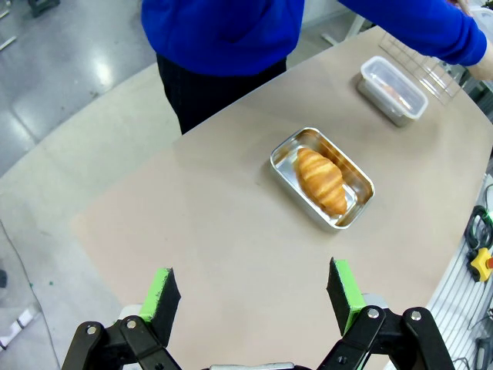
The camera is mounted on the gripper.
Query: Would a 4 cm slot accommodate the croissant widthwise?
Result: No.
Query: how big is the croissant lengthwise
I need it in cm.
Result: Lengthwise, the croissant comes in at around 11.6 cm.
